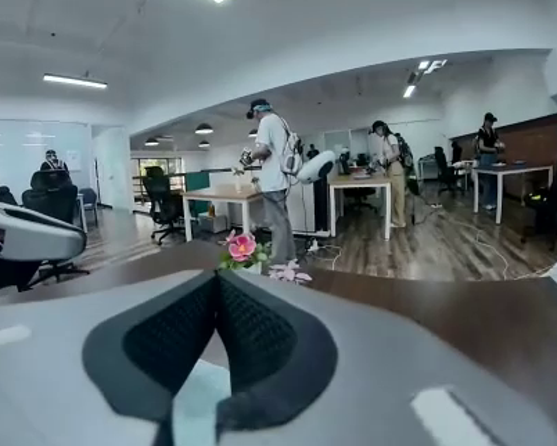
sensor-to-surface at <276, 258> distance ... 2.1 m
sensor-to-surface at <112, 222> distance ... 3.5 m
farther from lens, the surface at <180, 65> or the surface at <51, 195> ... The surface at <180, 65>
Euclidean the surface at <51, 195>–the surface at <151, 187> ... 1.5 m
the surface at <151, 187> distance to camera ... 2.5 m
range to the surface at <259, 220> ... 2.4 m
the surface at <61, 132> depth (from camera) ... 2.5 m
